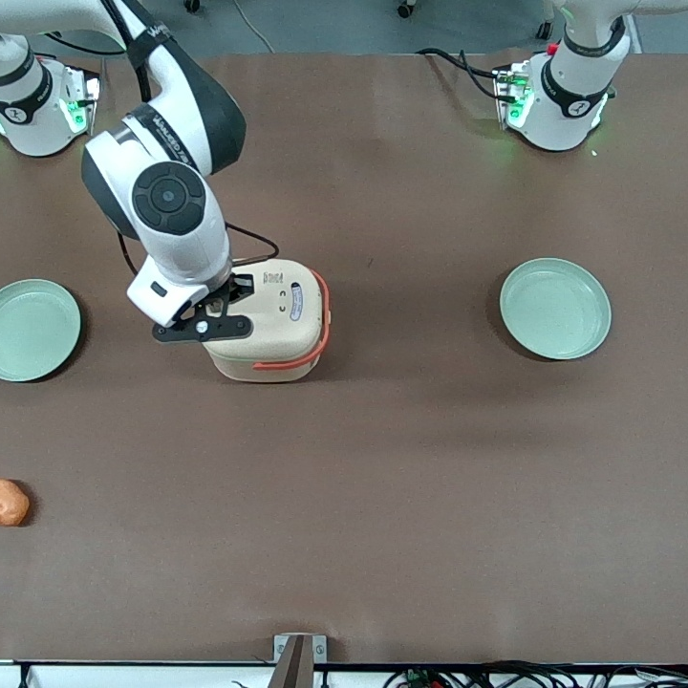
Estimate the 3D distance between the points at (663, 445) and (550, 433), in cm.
18.6
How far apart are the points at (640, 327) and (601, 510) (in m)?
0.348
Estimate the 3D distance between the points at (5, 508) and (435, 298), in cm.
81.5
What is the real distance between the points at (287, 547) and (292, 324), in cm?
36.5
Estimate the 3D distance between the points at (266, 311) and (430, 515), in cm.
42.9
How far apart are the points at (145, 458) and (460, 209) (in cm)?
75.5
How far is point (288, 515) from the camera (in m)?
1.036
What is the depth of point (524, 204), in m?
1.235
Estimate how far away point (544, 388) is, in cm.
110.2
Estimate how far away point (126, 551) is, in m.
1.024
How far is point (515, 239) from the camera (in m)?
1.209
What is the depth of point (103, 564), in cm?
101.7
